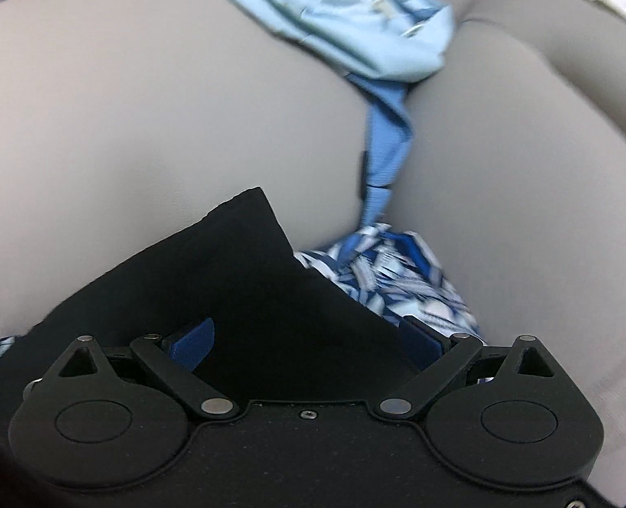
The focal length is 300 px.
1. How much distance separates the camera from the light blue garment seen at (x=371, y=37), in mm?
Looks like 175 millimeters.
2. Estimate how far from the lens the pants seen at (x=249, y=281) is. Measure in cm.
About 15.9 centimeters.
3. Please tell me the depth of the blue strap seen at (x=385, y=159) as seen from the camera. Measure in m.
0.219 meters or so.
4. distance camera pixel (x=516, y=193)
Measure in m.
The camera is 0.179 meters from pixel (x=516, y=193).
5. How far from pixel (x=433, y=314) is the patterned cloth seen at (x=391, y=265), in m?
approx 0.048 meters
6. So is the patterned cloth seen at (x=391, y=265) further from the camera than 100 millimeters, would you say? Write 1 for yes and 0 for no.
1
